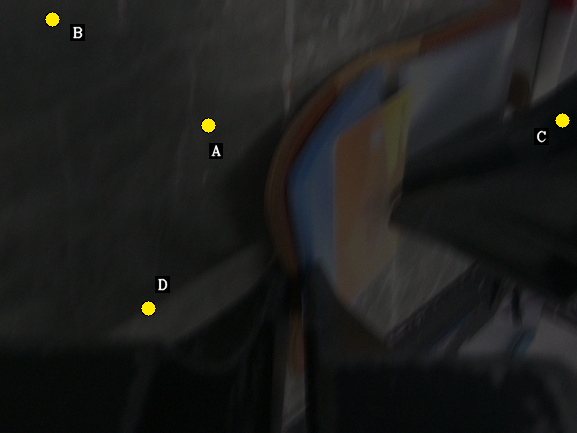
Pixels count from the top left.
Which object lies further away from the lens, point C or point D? point C
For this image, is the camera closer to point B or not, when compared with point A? yes
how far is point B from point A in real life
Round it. approximately 2 inches
